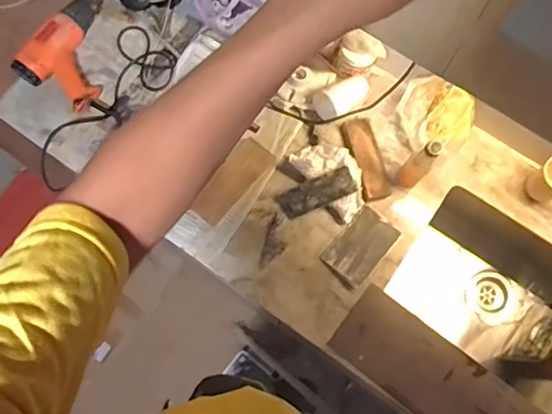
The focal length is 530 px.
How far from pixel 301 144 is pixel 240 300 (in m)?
0.849

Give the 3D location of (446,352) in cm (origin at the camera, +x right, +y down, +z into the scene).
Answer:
(33.1, 28.2, 103.2)

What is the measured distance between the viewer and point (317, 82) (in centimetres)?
115.9

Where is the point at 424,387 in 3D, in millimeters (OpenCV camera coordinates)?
(288, 351, 1030)

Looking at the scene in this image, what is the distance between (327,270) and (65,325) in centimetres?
82.0

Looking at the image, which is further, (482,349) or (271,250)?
(482,349)

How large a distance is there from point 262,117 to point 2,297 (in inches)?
35.92

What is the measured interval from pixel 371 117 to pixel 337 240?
28.5 cm

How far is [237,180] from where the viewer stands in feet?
3.599

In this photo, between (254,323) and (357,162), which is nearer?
(357,162)

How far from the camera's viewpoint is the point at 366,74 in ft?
3.871

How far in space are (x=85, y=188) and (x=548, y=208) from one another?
1.039 meters

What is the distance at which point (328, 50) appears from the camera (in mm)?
1162

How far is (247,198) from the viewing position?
110.3 cm

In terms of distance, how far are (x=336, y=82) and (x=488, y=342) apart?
737 mm

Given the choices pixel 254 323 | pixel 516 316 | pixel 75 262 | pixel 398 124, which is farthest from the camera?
pixel 254 323

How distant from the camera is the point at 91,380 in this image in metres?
1.752

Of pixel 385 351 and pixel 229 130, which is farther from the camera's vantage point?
pixel 385 351

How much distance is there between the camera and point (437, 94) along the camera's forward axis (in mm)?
1086

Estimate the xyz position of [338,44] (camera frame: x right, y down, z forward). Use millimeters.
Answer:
(135, -353, 1153)

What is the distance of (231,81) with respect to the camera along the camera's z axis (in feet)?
1.173

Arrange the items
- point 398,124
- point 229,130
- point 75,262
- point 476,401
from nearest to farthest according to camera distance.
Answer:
point 75,262 → point 229,130 → point 476,401 → point 398,124

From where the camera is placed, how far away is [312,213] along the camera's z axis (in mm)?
1114
